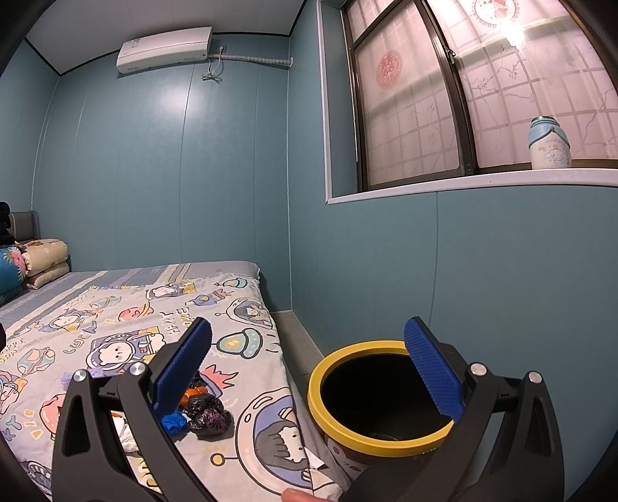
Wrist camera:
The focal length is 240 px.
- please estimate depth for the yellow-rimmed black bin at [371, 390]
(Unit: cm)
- It's roughly 42.5 cm from the lens.
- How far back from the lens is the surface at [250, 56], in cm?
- 156.8 cm.
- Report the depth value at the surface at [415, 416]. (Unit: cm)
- It's about 36.8 cm away.
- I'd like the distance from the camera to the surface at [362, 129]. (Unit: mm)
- Roughly 1052 mm from the viewpoint.
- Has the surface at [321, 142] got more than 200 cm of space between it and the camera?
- no
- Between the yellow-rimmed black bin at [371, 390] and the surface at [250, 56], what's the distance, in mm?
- It's about 2447 mm.
